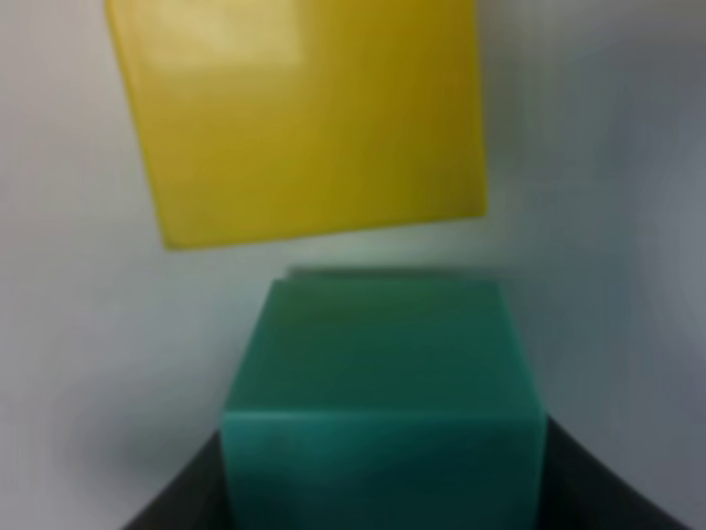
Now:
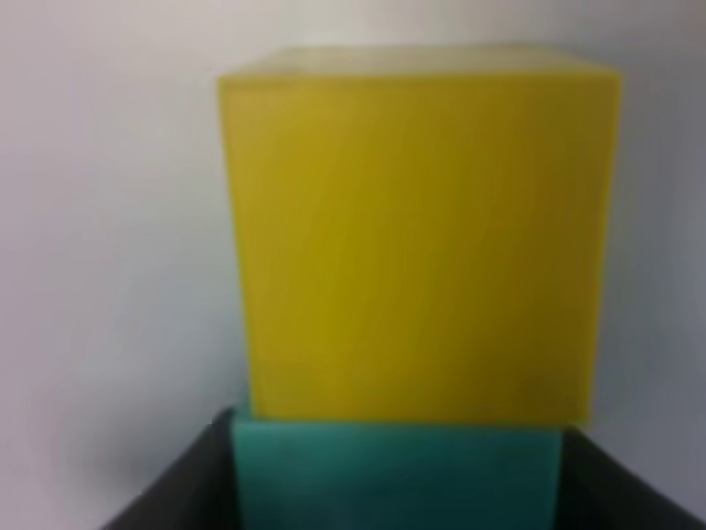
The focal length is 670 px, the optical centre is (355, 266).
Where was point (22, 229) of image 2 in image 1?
out of view
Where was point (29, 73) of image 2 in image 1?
out of view
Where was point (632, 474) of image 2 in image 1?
on the gripper
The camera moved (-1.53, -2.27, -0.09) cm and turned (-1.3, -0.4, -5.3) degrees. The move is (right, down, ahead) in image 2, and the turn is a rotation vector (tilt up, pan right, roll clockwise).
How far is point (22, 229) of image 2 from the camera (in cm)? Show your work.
In image 1: out of view, so can't triangulate
Depth by eye ≈ 12.3 cm
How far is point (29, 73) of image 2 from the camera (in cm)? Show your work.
In image 1: out of view, so can't triangulate
Depth by eye ≈ 11.3 cm
